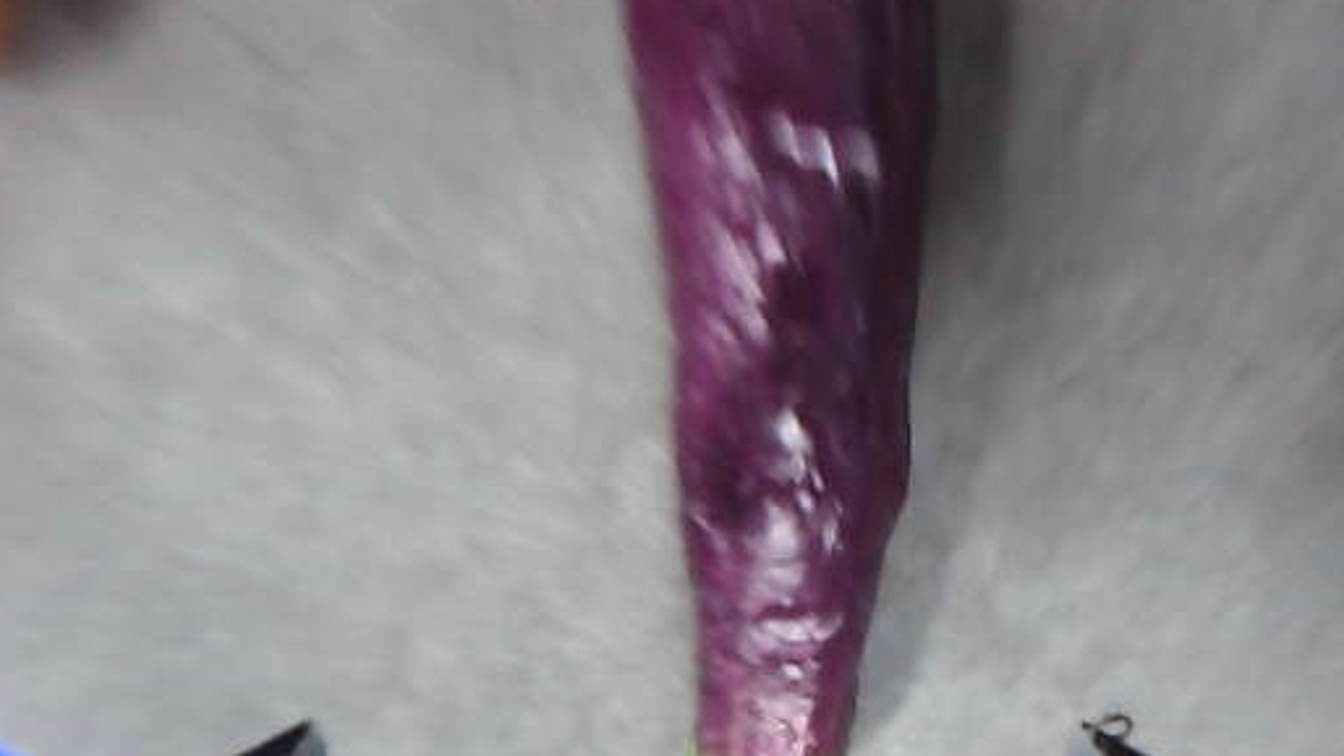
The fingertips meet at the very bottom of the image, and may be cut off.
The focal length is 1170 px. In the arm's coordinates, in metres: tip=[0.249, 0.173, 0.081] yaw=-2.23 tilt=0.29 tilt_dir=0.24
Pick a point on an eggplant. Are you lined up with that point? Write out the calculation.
Eggplant: at (780, 17)
Going straight down, the gripper lands at: (767, 647)
Error right in the picture: about 0.001 m
Error up in the picture: about 0.085 m
Picture right, in the arm's axes = (cos(yaw), sin(yaw)) = (cos(-2.23), sin(-2.23)) = (-0.612, -0.790)
Picture up, in the arm's axes = (-sin(yaw), cos(yaw)) = (0.790, -0.612)
Move = error right * picture right + error up * picture up = 0.001 * (-0.612, -0.790) + 0.085 * (0.790, -0.612) = (0.067, -0.053) m
Goal = tip + move = (0.249, 0.173) + (0.067, -0.053) = (0.316, 0.120) m
Length of the move = sqrt(0.067^2 + (-0.053)^2) = 0.085 m
Lined up (within 0.02 m)? 0.085 >= 0.02, so no
